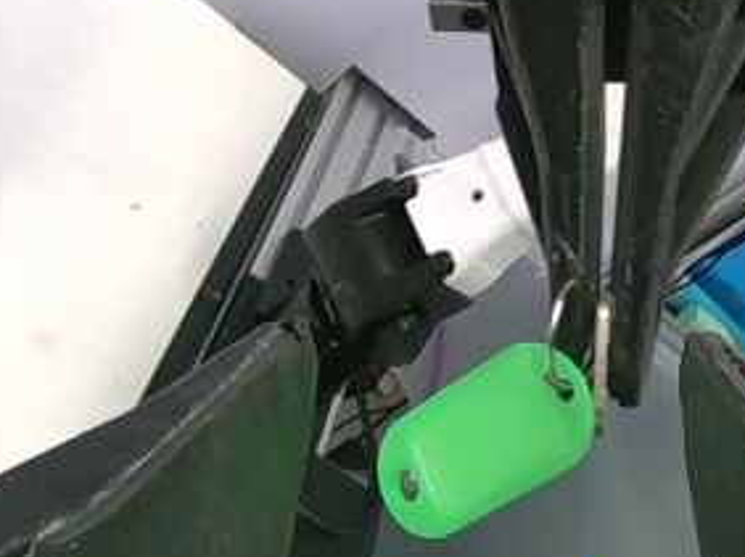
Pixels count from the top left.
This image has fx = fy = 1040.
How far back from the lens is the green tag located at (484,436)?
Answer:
The depth is 17 centimetres.
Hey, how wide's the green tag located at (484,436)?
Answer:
About 2 centimetres across.
